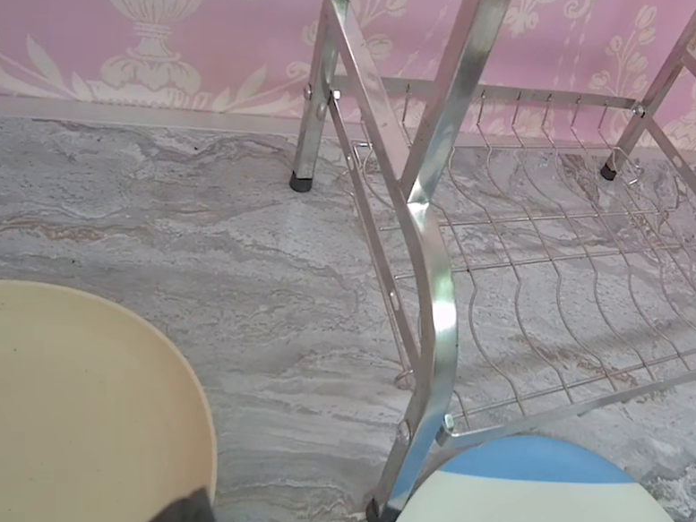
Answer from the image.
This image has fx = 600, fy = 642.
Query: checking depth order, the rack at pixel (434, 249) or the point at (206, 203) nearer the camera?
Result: rack at pixel (434, 249)
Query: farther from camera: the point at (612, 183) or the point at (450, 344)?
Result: point at (612, 183)
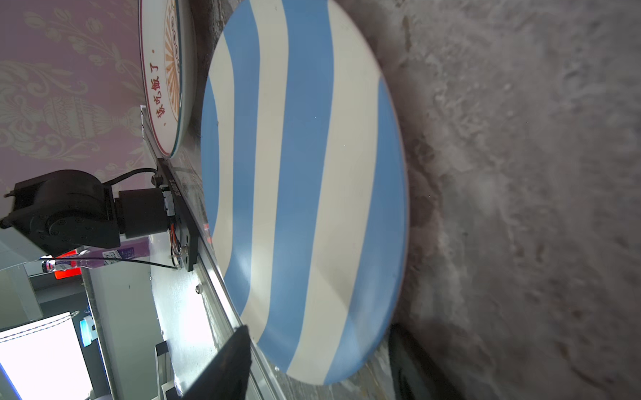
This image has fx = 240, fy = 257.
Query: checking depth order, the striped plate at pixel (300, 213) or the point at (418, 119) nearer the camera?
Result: point at (418, 119)
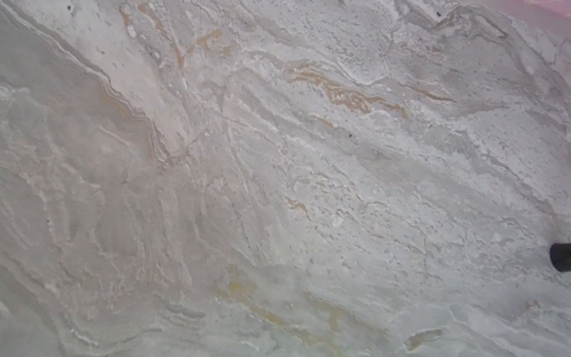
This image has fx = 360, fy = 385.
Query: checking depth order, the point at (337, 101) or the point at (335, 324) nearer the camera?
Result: point at (335, 324)
